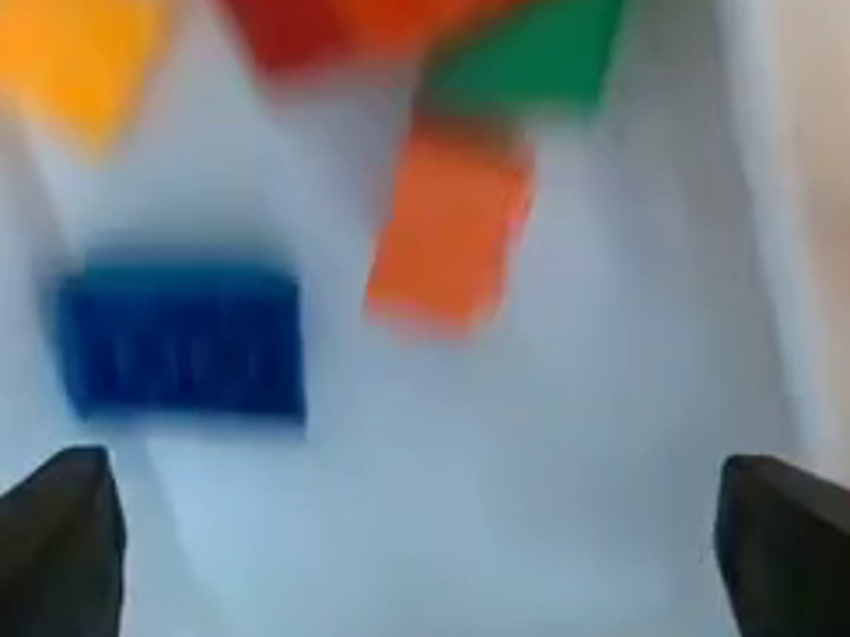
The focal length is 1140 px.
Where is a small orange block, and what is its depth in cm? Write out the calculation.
Position in the image: (463, 176)
Endpoints: (427, 322), (479, 133)
Apparent size = sqrt((479 - 427)^2 + (322 - 133)^2) = 196 px
Real size: about 3.5 cm
Distance = focal length * real size / apparent size = 1140 * 3.5 / 196 = 20.4 cm
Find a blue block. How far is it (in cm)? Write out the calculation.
Position in the image: (176, 330)
Endpoints: (56, 338), (298, 342)
Apparent size = sqrt((298 - 56)^2 + (342 - 338)^2) = 242 px
Real size: about 4.8 cm
Distance = focal length * real size / apparent size = 1140 * 4.8 / 242 = 22.6 cm
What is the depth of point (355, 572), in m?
0.265
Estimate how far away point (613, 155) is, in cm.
22.4
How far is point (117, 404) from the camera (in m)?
0.228
